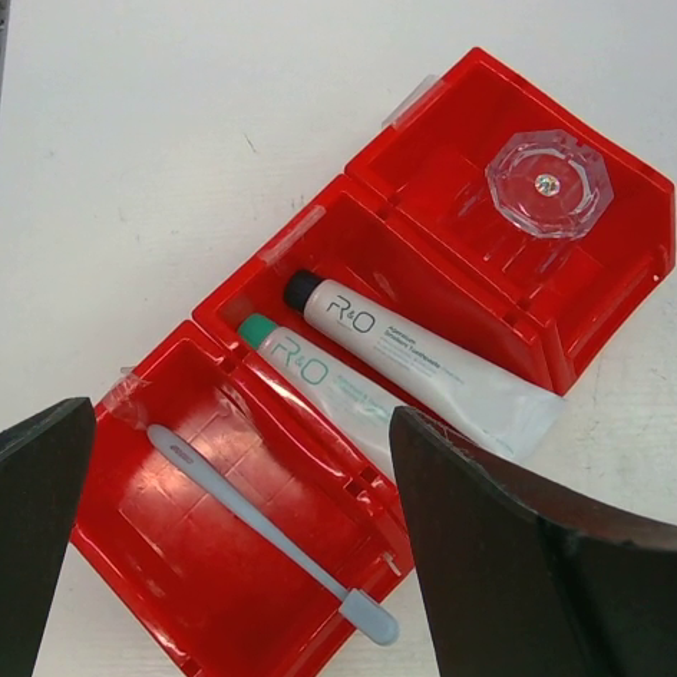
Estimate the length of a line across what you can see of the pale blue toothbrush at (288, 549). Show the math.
Real size ≈ 18.0 cm
Edge pixels: (148, 430), (395, 640)
Apparent size = √((395 − 148)² + (640 − 430)²) = 324 px
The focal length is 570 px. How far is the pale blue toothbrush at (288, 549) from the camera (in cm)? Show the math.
Distance = focal length × real size / apparent size = 570 × 18.0 / 324 = 31.7 cm
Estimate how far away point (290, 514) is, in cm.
34.0
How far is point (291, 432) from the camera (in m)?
0.282
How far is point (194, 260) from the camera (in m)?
0.392
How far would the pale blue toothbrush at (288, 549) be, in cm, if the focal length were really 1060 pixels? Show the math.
Distance = focal length × real size / apparent size = 1060 × 18.0 / 324 = 58.9 cm
